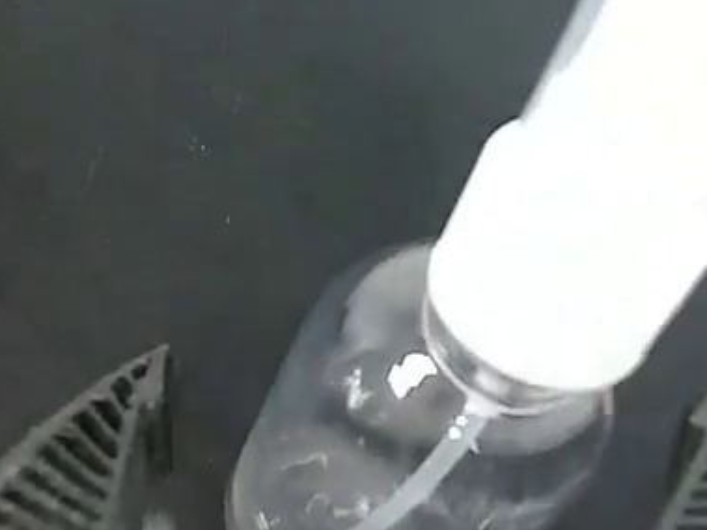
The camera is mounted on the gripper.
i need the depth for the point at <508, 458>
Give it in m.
0.099 meters.
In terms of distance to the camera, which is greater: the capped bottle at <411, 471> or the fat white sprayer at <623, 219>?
The capped bottle.
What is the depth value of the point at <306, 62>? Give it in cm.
24.4 centimeters.
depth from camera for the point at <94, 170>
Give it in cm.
21.0 centimeters.
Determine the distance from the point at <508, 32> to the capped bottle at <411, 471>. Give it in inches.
7.6 inches.
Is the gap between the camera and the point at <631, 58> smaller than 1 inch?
No.
